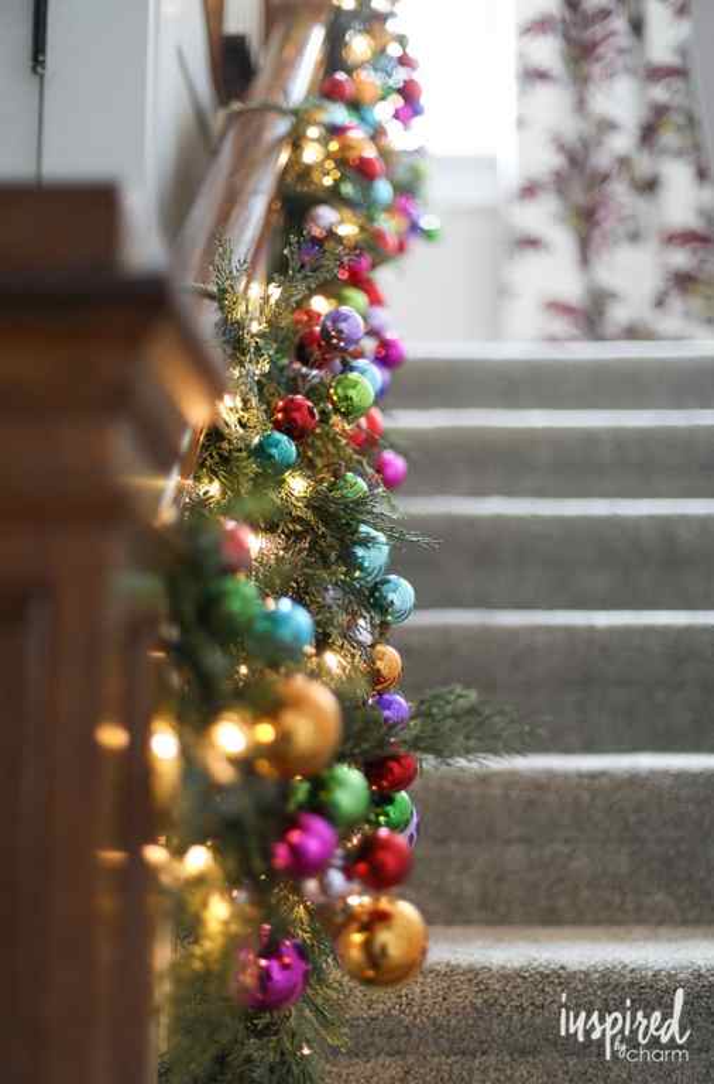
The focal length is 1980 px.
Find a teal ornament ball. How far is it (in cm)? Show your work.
Position in the image: (282, 633)
Endpoints: (256, 652), (308, 613)
Apparent span = sqrt((308 - 256)^2 + (652 - 613)^2) = 65 px
True span ≈ 4.0 cm
Distance from the camera = focal length * true span / apparent span = 1980 * 4.0 / 65 = 121.8 cm
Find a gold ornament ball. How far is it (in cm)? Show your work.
Position in the image: (304, 729)
Endpoints: (291, 778), (313, 682)
Apparent span = sqrt((313 - 291)^2 + (778 - 682)^2) = 98 px
True span ≈ 5.8 cm
Distance from the camera = focal length * true span / apparent span = 1980 * 5.8 / 98 = 117.2 cm
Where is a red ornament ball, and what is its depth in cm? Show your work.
Position in the image: (381, 860)
Endpoints: (350, 878), (408, 844)
Apparent span = sqrt((408 - 350)^2 + (878 - 844)^2) = 67 px
True span ≈ 4.2 cm
Distance from the camera = focal length * true span / apparent span = 1980 * 4.2 / 67 = 124.1 cm
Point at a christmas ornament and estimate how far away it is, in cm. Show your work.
Position in the image: (383, 942)
Endpoints: (353, 977), (412, 904)
Apparent span = sqrt((412 - 353)^2 + (977 - 904)^2) = 94 px
True span ≈ 6.0 cm
Distance from the camera = focal length * true span / apparent span = 1980 * 6.0 / 94 = 126.4 cm
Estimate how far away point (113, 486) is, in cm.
99.8
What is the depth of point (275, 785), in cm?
118.1
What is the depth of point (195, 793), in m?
1.091
